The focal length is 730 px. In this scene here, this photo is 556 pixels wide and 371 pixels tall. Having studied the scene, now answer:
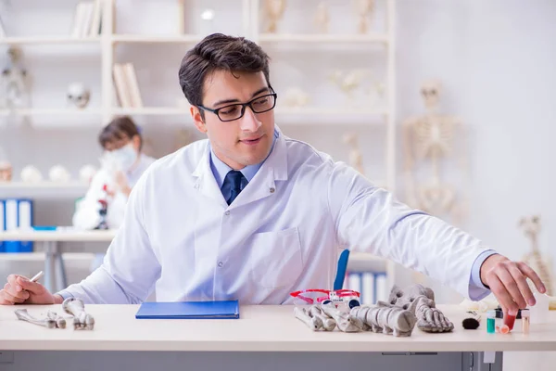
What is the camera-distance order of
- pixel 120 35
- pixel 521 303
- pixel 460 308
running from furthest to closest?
pixel 120 35 → pixel 460 308 → pixel 521 303

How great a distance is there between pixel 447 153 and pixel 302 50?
45.9 inches

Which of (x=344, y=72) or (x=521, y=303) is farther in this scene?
(x=344, y=72)

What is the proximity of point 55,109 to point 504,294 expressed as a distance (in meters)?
3.76

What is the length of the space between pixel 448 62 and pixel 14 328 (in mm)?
3872

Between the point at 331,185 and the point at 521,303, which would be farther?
the point at 331,185

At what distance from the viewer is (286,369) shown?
1437mm

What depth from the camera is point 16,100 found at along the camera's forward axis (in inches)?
188

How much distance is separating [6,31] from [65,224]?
1371 millimetres

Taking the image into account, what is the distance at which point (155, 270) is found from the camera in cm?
201

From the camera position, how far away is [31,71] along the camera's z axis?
4949mm

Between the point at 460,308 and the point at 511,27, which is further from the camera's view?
the point at 511,27

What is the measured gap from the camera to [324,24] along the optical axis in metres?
4.61

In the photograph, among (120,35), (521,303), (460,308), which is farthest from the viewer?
(120,35)

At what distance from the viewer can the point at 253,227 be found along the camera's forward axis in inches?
72.6

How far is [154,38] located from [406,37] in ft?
5.37

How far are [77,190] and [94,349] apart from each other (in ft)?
12.6

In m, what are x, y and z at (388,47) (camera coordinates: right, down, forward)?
(0.68, -0.84, 4.46)

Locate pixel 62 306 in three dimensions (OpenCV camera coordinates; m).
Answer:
(-0.48, 0.27, 1.61)

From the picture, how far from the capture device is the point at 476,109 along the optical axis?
4.78m

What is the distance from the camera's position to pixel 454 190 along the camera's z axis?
4723 millimetres

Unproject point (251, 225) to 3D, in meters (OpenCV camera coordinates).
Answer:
(-0.07, 0.10, 1.84)

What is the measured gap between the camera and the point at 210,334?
1.38 m
